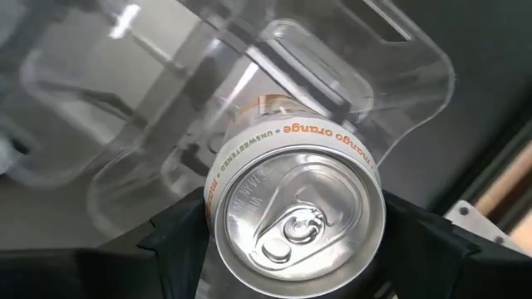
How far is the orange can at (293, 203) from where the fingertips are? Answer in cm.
2.3
